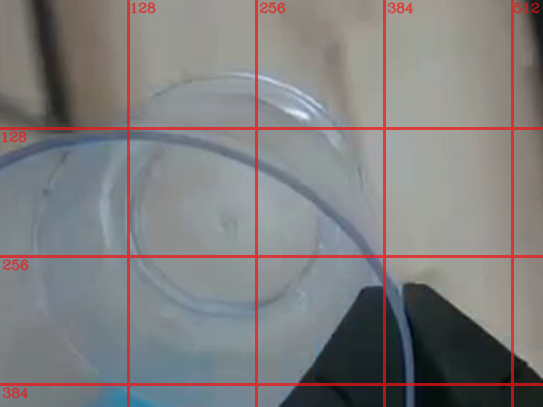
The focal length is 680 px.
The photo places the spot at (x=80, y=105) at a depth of 30.2 centimeters.
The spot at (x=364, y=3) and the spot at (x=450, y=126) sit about 7.1 centimeters from each other.
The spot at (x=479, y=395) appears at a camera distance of 6.8 centimeters.
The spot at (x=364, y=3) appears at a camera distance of 31.5 centimeters.
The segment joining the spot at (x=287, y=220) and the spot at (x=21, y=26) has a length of 20.4 centimeters.
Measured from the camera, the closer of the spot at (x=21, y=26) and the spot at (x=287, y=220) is the spot at (x=287, y=220).
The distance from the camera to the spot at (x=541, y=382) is 7.1 centimeters.
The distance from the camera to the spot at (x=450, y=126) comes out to 31.7 centimeters.
